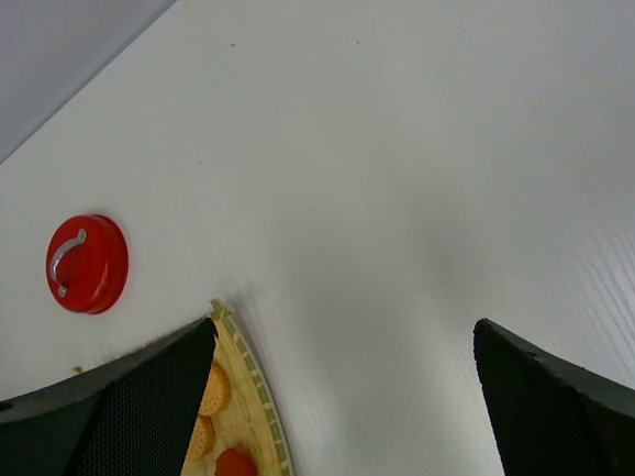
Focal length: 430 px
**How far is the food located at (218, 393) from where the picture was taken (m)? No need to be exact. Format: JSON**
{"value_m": 0.37}

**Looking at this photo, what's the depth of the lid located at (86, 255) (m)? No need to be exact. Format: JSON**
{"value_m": 0.44}

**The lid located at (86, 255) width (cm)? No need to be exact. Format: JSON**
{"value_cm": 8}

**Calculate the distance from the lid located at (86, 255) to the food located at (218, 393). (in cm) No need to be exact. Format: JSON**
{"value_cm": 21}

